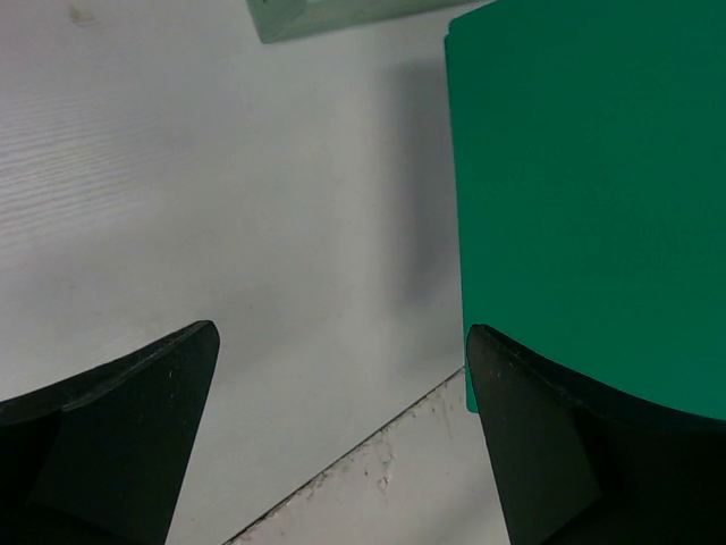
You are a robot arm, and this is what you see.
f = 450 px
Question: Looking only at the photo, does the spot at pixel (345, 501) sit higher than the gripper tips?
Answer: No

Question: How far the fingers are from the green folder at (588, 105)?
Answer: Approximately 231 mm

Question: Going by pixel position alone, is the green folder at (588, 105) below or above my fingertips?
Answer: Above

